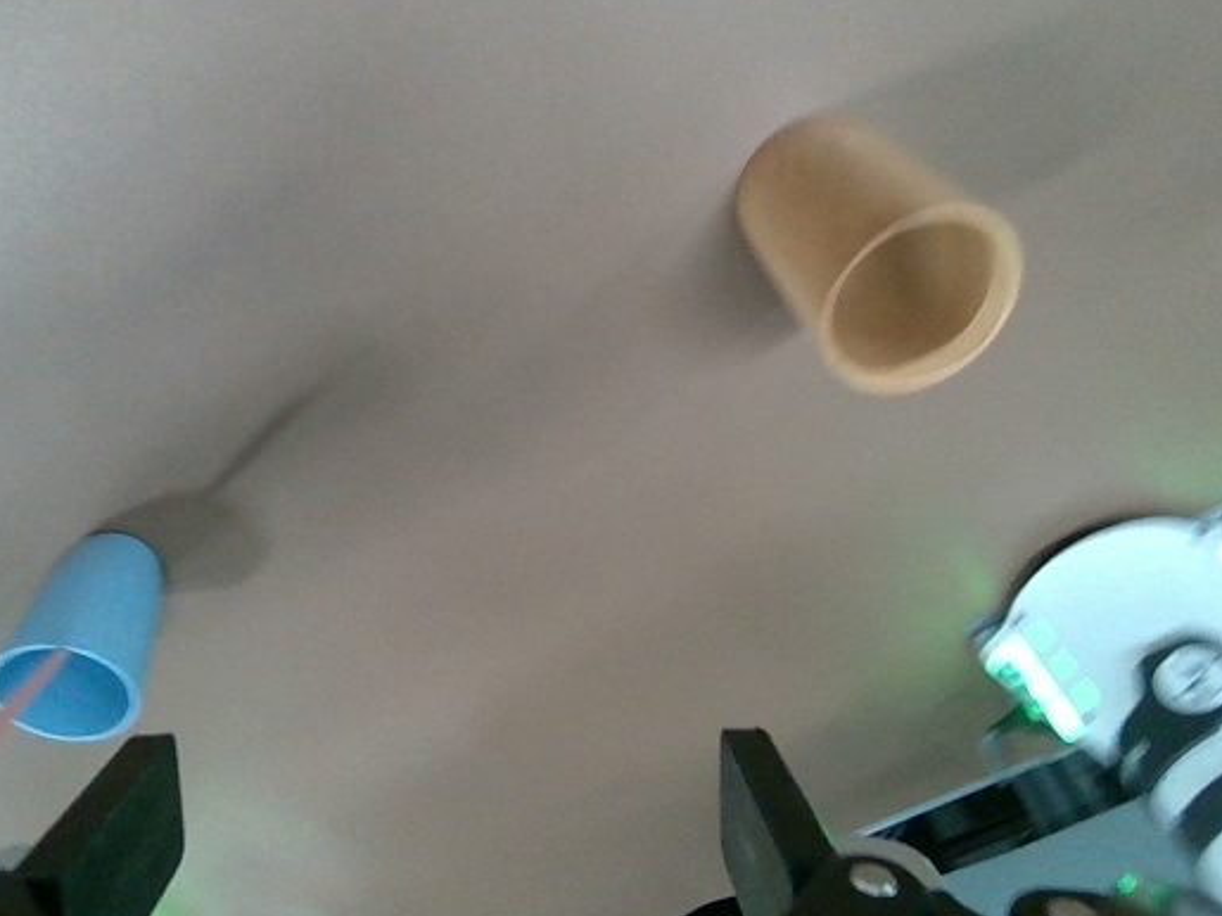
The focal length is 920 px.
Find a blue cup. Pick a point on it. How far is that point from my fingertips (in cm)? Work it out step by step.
Where the fingertips would meet: pixel (452, 741), depth ≈ 16.4 cm
Blue cup: pixel (93, 611), depth ≈ 50.0 cm
Ahead = object depth - fingertip depth = 50.0 - 16.4 = 33.6 cm
Right of the fingertips ≈ -21.9 cm
Down from the fingertips ≈ 5.2 cm
Distance = √(ahead² + right² + down²) = √(33.6² + (-21.9)² + 5.2²) = 40.4 cm
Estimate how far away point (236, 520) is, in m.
0.565
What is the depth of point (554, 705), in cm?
68.5
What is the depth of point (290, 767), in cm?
70.5
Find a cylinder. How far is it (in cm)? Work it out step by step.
Pixel: (900, 271)
Edges: (742, 176), (987, 342)
Span in the image = √((987 - 742)² + (342 - 176)²) = 296 px
True span ≈ 14.0 cm
Depth = focal length × true span / span in the image = 920 × 14.0 / 296 = 43.5 cm
